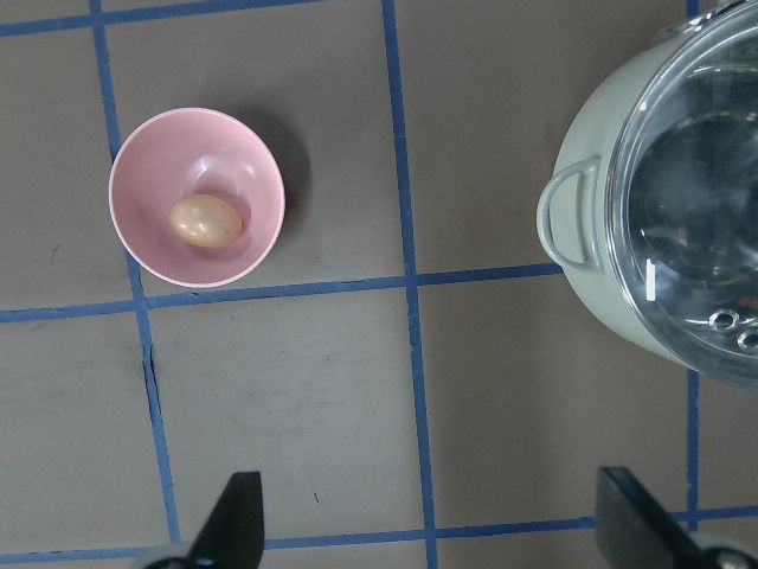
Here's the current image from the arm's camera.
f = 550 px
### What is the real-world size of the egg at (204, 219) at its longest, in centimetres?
Estimated 5.8 centimetres.

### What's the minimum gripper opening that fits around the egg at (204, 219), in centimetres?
That'd be about 4.1 centimetres.

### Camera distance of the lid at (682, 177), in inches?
Looks like 16.3 inches.

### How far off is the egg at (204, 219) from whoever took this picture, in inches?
The camera is 17.1 inches from the egg at (204, 219).

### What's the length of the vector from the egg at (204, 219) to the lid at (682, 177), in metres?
My estimate is 0.371 metres.

